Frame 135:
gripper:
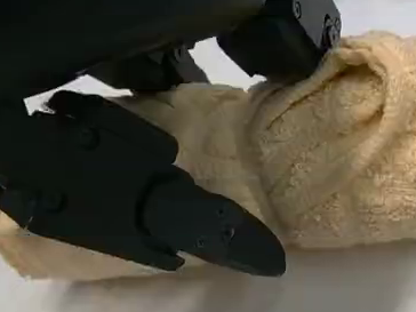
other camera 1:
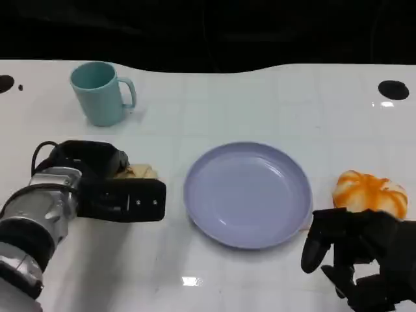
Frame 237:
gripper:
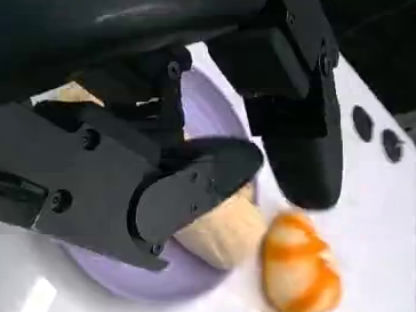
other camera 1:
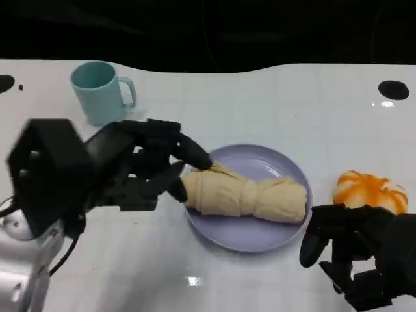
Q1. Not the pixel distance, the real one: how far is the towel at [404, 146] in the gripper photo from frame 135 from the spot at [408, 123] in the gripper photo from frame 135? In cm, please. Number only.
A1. 0.6

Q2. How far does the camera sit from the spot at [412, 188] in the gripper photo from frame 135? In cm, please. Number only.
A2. 11.8

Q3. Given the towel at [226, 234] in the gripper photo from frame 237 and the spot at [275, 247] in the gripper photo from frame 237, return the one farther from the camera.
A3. spot at [275, 247] in the gripper photo from frame 237

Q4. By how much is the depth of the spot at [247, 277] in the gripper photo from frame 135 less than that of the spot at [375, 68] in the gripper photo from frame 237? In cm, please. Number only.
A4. 81.0

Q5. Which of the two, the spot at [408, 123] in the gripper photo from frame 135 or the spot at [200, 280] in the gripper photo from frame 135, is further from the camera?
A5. spot at [200, 280] in the gripper photo from frame 135

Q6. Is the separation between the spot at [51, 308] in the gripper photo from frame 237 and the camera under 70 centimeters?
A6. Yes

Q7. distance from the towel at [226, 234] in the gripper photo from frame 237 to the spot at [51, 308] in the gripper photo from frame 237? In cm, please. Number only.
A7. 13.2

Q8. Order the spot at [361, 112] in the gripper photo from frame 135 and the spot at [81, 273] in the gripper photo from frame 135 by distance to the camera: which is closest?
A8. spot at [361, 112] in the gripper photo from frame 135

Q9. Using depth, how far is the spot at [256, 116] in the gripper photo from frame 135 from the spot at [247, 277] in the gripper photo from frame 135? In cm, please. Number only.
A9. 6.5

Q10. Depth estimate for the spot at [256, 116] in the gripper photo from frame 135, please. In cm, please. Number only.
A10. 13.3

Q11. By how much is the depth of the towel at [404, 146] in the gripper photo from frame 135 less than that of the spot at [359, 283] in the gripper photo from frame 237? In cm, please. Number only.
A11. 42.7

